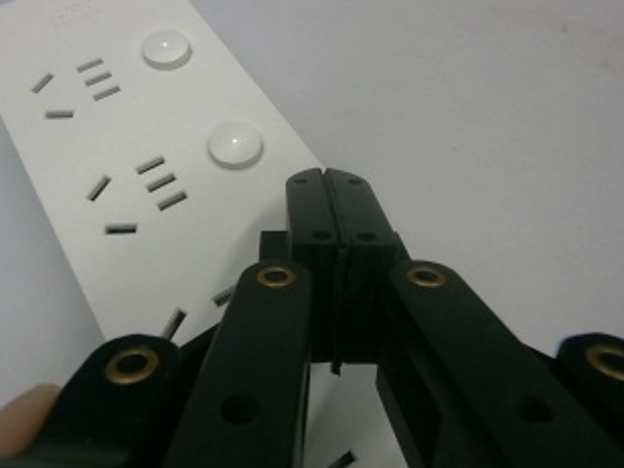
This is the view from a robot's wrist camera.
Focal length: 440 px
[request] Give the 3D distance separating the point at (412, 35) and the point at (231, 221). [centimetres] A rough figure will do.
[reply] 13 cm
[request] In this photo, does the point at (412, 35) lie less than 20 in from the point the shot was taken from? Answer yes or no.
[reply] Yes
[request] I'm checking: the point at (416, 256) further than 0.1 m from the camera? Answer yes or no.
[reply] Yes
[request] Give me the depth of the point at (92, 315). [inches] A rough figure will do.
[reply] 5 in
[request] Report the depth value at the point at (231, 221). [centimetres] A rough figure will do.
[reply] 11 cm
